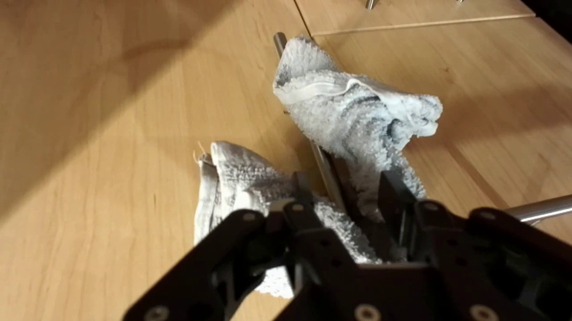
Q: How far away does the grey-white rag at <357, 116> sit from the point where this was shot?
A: about 18.9cm
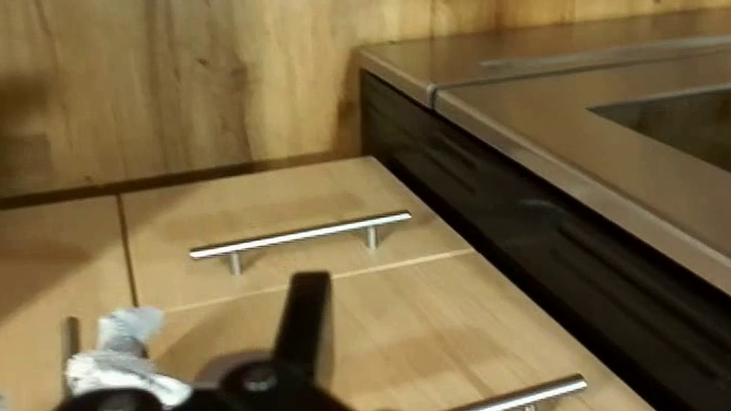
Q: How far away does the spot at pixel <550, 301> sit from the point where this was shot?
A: about 63.7cm
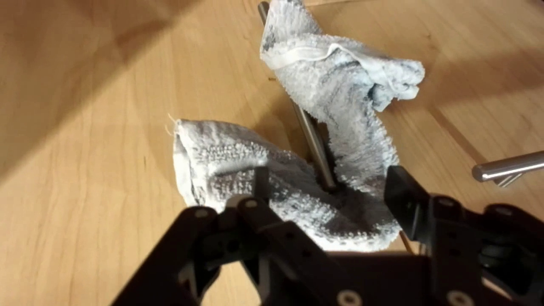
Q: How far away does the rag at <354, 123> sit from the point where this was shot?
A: about 18.8cm
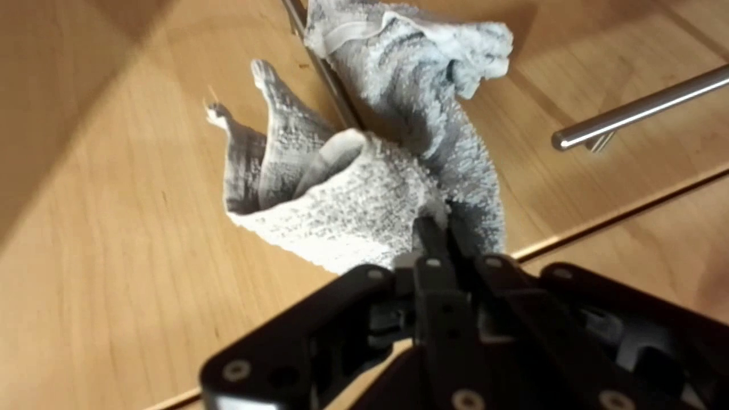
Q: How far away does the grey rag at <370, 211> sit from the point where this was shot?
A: about 16.6cm
